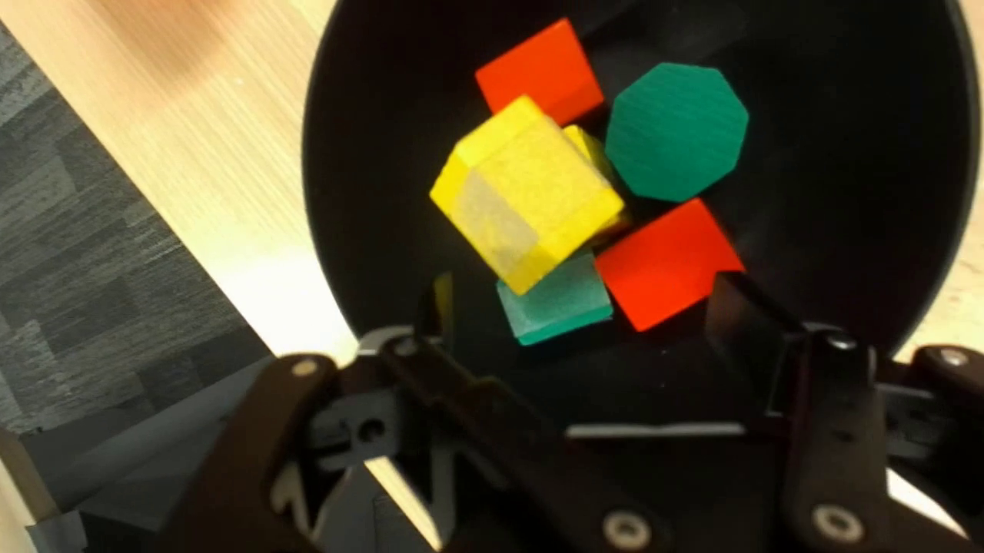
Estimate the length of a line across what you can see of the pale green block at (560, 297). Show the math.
Physical size ~ 3.2 cm
Endpoints: (506, 317), (602, 282)
Size in the image = sqrt((602 - 506)**2 + (317 - 282)**2) = 102 px
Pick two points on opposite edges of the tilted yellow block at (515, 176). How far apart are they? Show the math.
Physical size ~ 4.2 cm
Endpoints: (477, 127), (575, 251)
Size in the image = sqrt((575 - 477)**2 + (251 - 127)**2) = 158 px
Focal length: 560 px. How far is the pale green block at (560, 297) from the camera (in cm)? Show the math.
Depth = focal length * physical size / size in the image = 560 * 3.2 / 102 = 17.6 cm
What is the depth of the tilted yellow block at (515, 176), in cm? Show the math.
Depth = focal length * physical size / size in the image = 560 * 4.2 / 158 = 14.9 cm
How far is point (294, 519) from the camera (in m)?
0.085
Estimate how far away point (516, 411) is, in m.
0.090
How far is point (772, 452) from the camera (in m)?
0.089
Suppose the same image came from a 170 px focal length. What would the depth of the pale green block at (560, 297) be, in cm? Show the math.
Depth = focal length * physical size / size in the image = 170 * 3.2 / 102 = 5.3 cm
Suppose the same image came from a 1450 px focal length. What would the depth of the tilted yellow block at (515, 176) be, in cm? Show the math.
Depth = focal length * physical size / size in the image = 1450 * 4.2 / 158 = 38.5 cm
